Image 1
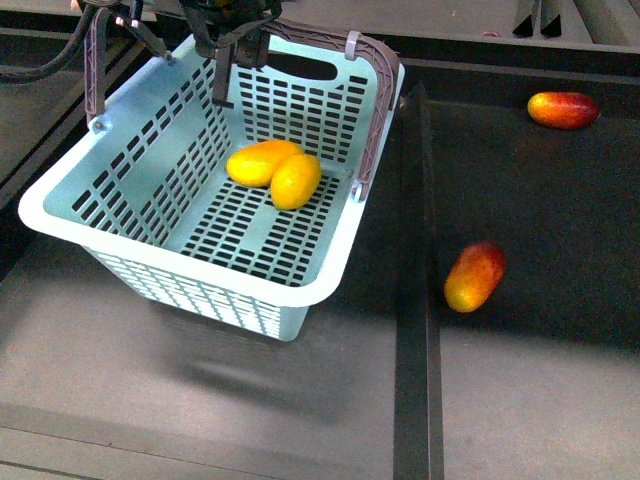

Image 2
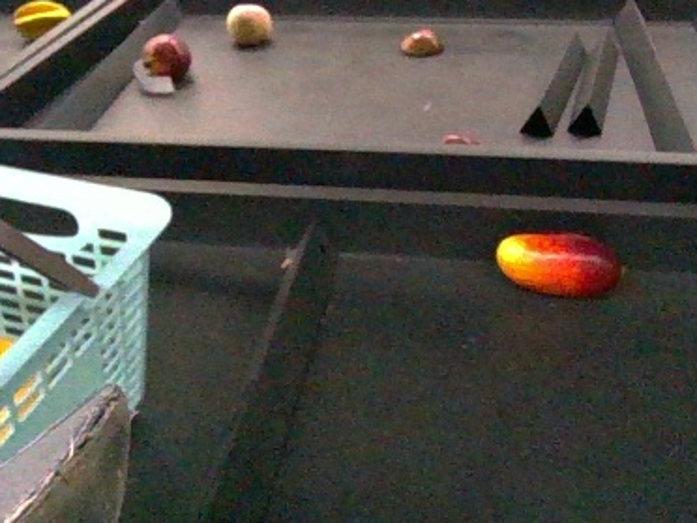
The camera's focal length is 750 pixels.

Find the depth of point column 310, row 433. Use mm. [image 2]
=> 634 mm
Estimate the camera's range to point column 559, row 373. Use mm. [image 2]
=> 676 mm
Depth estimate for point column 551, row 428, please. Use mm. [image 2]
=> 625 mm
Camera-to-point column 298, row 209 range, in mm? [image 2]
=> 851 mm
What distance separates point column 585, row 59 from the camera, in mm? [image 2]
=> 1306 mm
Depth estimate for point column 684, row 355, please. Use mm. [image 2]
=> 686 mm
